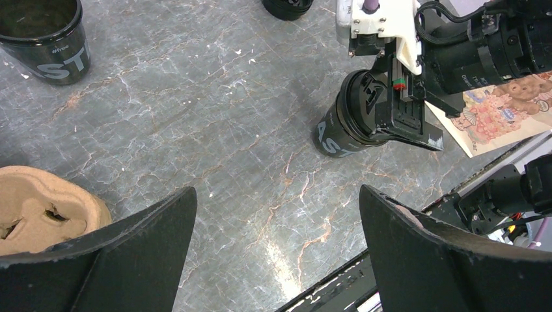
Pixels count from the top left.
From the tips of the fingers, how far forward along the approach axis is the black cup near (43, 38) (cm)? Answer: 16.8 centimeters
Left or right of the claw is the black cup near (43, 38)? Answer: Left
